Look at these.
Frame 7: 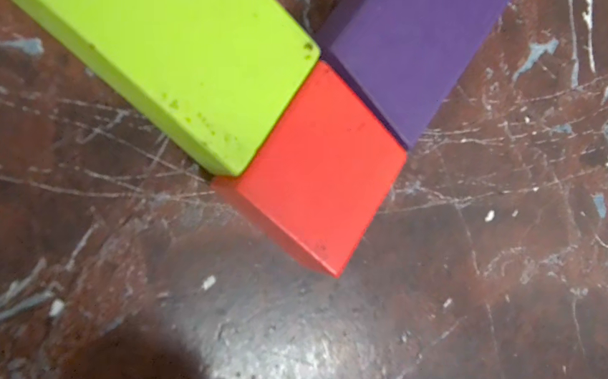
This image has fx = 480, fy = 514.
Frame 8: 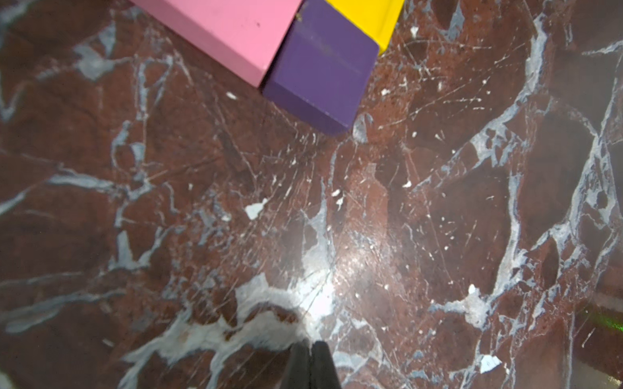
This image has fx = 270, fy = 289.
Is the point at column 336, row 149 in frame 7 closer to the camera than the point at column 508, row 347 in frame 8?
Yes.
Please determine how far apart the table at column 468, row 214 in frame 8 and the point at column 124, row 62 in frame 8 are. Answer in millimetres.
151 mm.
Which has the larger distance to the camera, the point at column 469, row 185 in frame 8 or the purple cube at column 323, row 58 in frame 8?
The point at column 469, row 185 in frame 8.
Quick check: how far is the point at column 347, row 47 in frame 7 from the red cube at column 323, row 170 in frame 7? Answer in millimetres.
24 mm.
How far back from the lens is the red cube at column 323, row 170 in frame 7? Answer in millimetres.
97 mm.
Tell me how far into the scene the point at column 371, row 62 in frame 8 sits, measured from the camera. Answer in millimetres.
93 mm.
